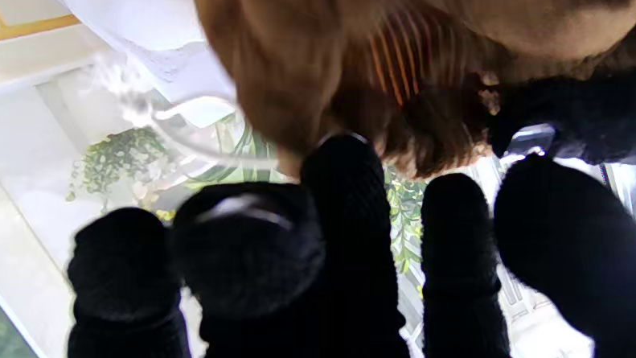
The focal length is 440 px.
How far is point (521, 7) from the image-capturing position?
0.104 m

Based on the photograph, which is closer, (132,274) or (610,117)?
(132,274)

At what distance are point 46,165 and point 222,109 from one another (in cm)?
18.7

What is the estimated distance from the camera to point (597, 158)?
11.9 centimetres

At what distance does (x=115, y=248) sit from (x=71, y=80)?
15.82 inches

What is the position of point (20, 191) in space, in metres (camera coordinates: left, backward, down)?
(0.248, -0.371, 0.011)

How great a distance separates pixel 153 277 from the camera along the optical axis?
7.9 cm

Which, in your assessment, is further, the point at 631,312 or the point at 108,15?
the point at 108,15

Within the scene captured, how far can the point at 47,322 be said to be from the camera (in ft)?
1.192

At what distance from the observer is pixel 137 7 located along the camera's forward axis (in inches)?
18.38

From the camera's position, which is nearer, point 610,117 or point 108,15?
point 610,117

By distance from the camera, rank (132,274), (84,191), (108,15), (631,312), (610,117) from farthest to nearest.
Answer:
(108,15), (84,191), (610,117), (132,274), (631,312)

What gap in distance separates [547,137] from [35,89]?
0.424m

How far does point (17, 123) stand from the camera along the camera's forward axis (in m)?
0.381

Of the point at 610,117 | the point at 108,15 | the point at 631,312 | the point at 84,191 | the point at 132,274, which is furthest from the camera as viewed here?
the point at 108,15

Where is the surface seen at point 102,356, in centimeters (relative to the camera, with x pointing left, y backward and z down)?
(4.3, -8.7, 3.5)

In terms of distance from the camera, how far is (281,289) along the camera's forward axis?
66 millimetres

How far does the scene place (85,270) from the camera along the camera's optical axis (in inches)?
3.06

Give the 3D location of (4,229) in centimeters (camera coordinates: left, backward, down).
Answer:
(25.4, -35.9, 4.1)

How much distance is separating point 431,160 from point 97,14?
16.99 inches

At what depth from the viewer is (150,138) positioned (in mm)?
448

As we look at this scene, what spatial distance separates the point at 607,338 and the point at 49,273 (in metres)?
0.415

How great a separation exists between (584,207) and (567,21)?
58mm
